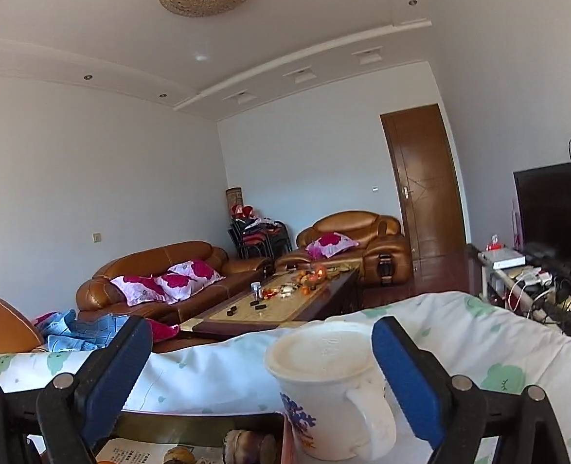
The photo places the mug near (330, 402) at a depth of 0.17 meters.
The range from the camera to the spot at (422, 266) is 3.60 meters.
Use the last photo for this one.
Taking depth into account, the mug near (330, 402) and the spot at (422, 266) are 3.87 meters apart.
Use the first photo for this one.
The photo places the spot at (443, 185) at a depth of 3.74 meters.
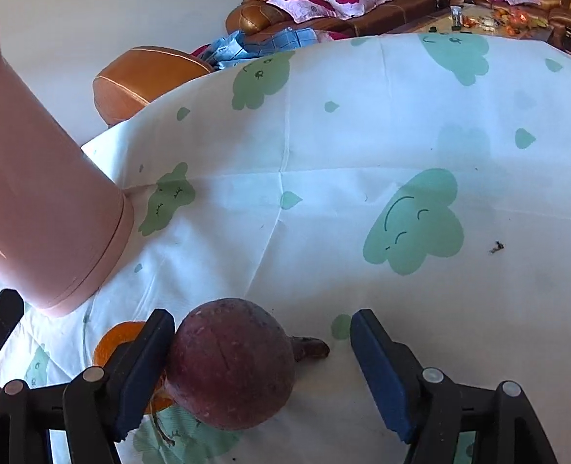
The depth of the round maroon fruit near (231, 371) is 0.08 meters.
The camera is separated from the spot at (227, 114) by 0.20 meters.
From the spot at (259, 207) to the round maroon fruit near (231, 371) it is 0.12 meters.
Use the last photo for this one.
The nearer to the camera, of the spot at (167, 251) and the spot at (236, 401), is the spot at (236, 401).
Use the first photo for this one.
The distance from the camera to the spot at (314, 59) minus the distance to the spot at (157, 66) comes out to 0.54 meters.
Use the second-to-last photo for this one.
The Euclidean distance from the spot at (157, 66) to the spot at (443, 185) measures 3.94 meters.
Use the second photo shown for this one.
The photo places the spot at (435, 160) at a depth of 0.15 meters.
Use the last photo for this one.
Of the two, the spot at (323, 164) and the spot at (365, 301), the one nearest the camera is the spot at (365, 301).
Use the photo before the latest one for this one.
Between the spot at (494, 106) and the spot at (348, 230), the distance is 2.35 meters.
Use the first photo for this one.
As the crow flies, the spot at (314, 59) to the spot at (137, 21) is 2.20 meters.
